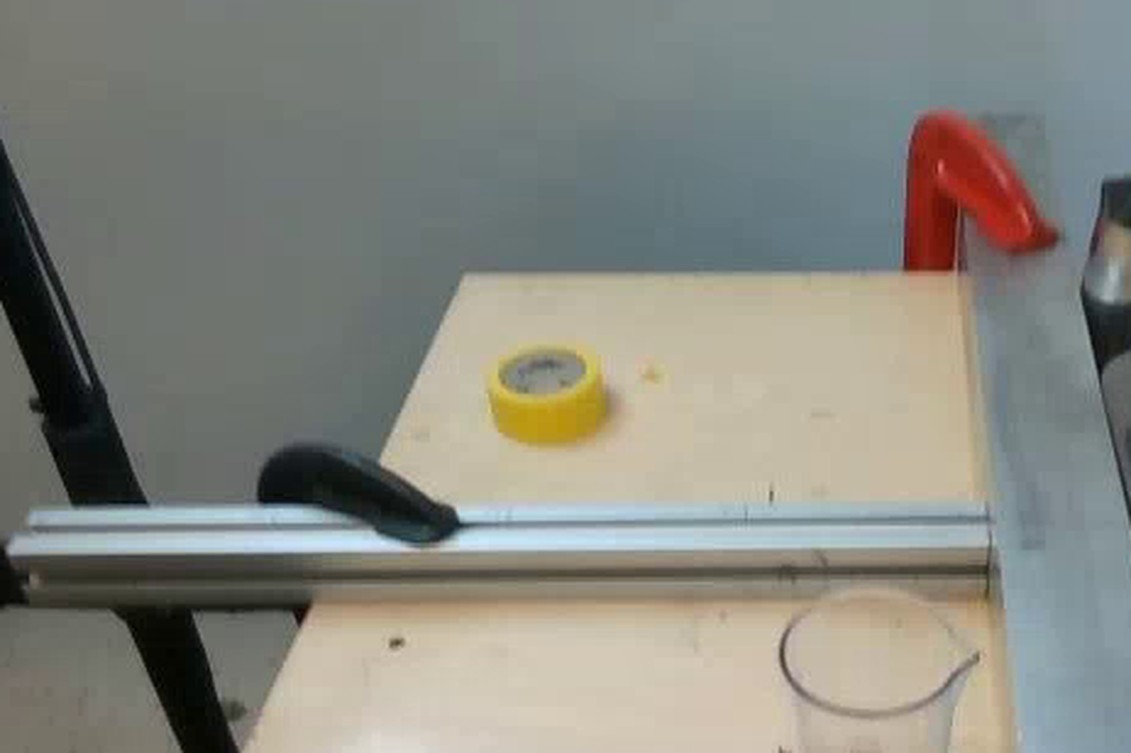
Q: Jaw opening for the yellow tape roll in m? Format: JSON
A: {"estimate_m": 0.054}
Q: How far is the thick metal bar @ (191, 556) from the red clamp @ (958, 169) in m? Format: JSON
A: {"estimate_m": 0.409}
